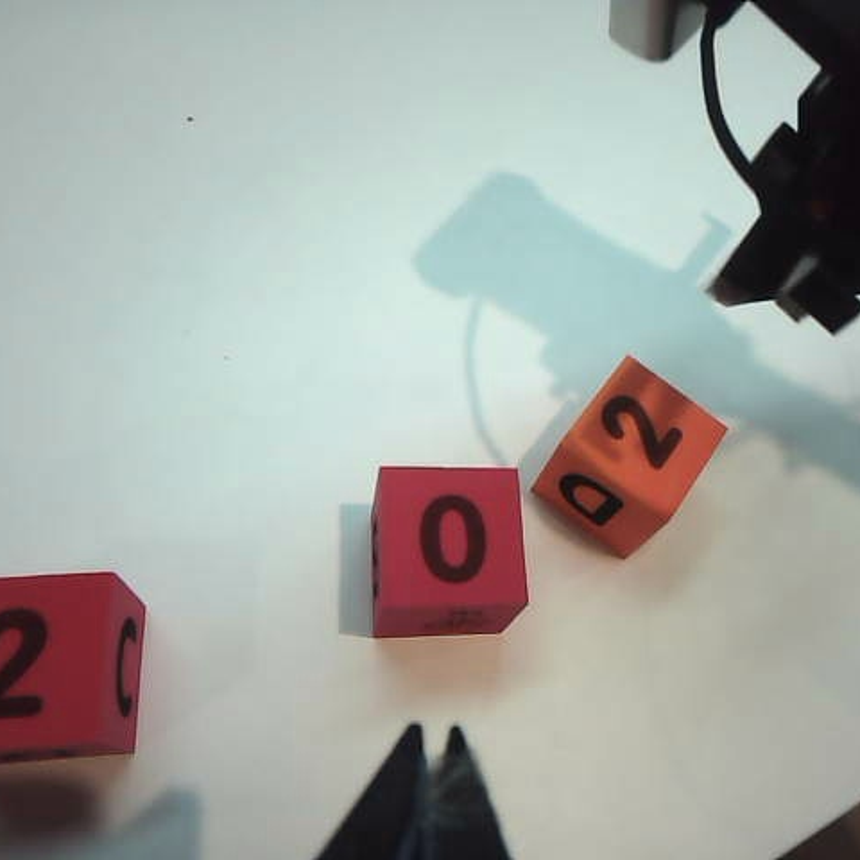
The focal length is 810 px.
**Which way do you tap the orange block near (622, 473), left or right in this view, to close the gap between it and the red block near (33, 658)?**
left

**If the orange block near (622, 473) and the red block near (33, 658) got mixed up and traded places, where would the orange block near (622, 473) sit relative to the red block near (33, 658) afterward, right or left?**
left

